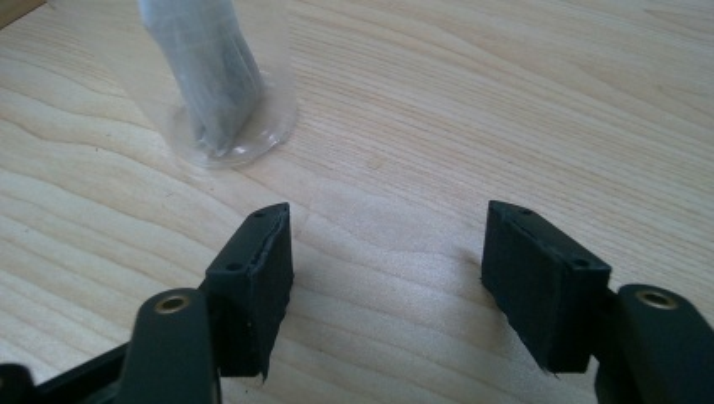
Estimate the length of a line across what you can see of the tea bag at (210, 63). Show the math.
Physical size ≈ 2.4 cm
Edges: (178, 79), (247, 47)
Apparent size = sqrt((247 - 178)^2 + (79 - 47)^2) = 76 px
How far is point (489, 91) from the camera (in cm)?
14.8
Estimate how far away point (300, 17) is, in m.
0.174
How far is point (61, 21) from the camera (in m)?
0.174
